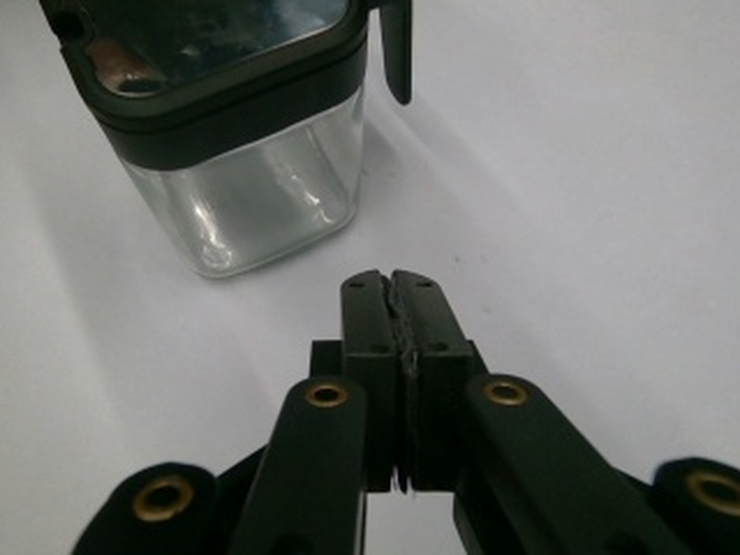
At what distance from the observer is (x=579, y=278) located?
0.193 m

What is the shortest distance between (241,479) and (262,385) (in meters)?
0.108

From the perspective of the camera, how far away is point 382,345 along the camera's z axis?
0.260 ft

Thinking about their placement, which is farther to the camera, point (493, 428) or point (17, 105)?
point (17, 105)

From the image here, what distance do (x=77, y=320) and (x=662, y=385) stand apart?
206 mm

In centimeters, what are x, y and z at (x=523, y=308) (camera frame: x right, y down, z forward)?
(5.6, 1.1, 18.6)

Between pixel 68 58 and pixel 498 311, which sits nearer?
pixel 68 58

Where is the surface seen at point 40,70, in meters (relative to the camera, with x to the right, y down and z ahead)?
(-0.157, -0.099, 0.230)

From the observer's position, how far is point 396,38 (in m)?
0.172

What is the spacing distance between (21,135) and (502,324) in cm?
21.8

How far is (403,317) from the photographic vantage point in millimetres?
90

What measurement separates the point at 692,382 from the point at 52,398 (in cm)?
21.8

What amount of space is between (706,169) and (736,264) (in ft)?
0.150

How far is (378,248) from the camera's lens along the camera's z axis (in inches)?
7.66

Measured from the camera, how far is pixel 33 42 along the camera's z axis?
23.7 centimetres

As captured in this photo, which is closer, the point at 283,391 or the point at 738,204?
the point at 283,391

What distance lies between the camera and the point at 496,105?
0.230 meters

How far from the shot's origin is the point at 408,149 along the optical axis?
0.711ft

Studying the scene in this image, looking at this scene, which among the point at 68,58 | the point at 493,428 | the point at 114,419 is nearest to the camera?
the point at 493,428

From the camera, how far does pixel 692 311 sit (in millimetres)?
189

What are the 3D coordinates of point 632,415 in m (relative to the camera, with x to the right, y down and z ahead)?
(0.087, 0.046, 0.170)

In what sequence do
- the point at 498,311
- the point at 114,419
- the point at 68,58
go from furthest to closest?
1. the point at 498,311
2. the point at 114,419
3. the point at 68,58

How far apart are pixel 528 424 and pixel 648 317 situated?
0.478 ft
